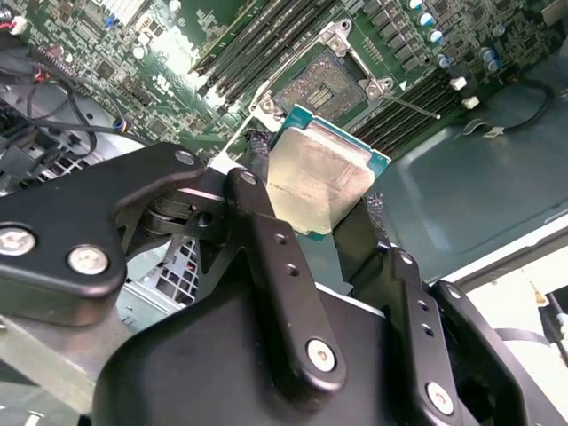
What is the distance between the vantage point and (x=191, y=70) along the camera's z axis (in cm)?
27.7

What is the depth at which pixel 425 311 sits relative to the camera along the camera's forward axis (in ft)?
0.303

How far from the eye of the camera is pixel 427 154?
29.8cm

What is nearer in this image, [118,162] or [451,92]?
[118,162]

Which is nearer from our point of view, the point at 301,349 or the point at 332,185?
the point at 301,349

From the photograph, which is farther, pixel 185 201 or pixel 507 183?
pixel 507 183

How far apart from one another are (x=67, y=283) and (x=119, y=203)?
0.97 inches

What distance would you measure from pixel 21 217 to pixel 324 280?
23.9 cm

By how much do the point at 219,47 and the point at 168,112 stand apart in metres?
0.073

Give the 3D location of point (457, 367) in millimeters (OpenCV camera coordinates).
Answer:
(49, 44, 98)

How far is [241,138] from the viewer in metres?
0.309

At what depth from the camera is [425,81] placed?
27.4 centimetres

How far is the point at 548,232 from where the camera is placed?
0.174 m

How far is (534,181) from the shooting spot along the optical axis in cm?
20.4

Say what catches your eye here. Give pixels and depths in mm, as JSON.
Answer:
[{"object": "cpu", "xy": [319, 177], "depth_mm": 141}]

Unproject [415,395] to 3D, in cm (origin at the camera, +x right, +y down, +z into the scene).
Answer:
(2.5, 3.5, 6.6)

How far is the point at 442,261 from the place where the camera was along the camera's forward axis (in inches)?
8.35

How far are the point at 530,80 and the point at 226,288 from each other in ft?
0.941
